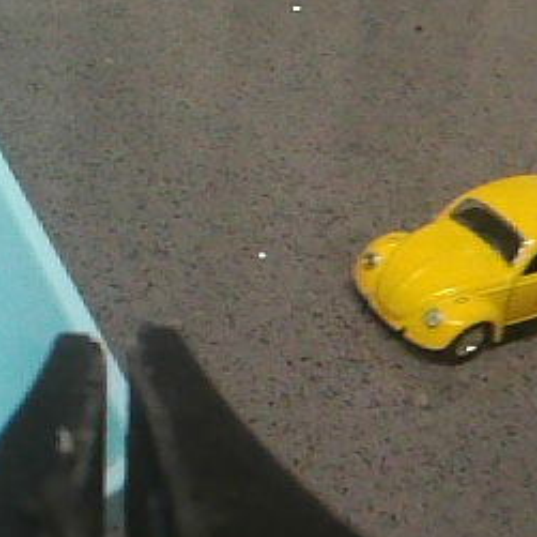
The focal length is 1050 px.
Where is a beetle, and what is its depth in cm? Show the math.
Position in the image: (525, 249)
Edges: (472, 191), (519, 322)
Size in pixels = √((519 − 472)² + (322 − 191)²) = 139 px
Physical size ≈ 4.6 cm
Depth = focal length × physical size ÷ size in pixels = 1050 × 4.6 ÷ 139 = 34.7 cm
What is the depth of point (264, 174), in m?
0.44
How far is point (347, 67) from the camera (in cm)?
53.6
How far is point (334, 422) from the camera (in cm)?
32.9
